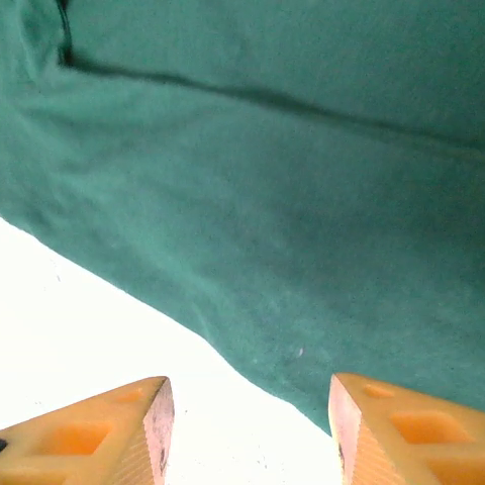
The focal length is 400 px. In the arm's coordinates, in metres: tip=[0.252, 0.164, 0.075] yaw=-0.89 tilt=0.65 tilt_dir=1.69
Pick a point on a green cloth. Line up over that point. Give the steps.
Green cloth: pixel (322, 181)
Going straight down, the gripper lands at: (336, 324)
Gap right in the picture ≈ -0.005 m
Gap up in the picture ≈ 0.051 m
Picture right, in the arm's axes = (cos(yaw), sin(yaw)) = (cos(-0.89), sin(-0.89)) = (0.629, -0.777)
Picture up, in the arm's axes = (-sin(yaw), cos(yaw)) = (0.777, 0.629)
Move = gap right × picture right + gap up × picture up = -0.005 × (0.629, -0.777) + 0.051 × (0.777, 0.629) = (0.036, 0.036) m
New position = tip + move = (0.252, 0.164) + (0.036, 0.036) = (0.288, 0.200) m
Distance to move = √(0.036² + 0.036²) = 0.051 m
Already lined up (within 0.02 m)? 0.051 ≥ 0.02, so no
